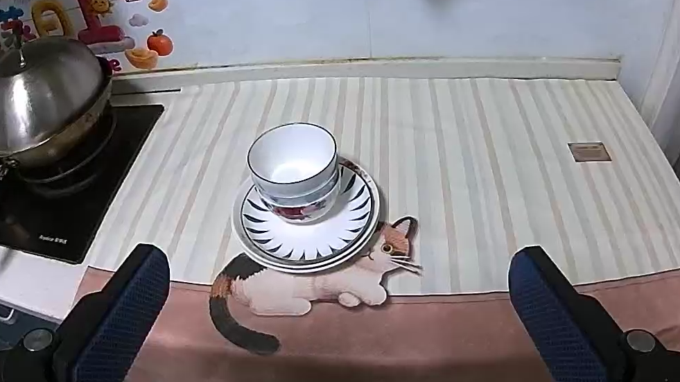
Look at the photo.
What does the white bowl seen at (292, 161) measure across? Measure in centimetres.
The white bowl seen at (292, 161): about 11.5 cm.
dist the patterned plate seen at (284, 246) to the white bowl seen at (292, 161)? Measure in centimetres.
Around 11.7 cm.
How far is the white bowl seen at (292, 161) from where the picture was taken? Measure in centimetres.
The white bowl seen at (292, 161) sits about 58.5 cm away.
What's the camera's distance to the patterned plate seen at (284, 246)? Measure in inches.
That's 21.4 in.
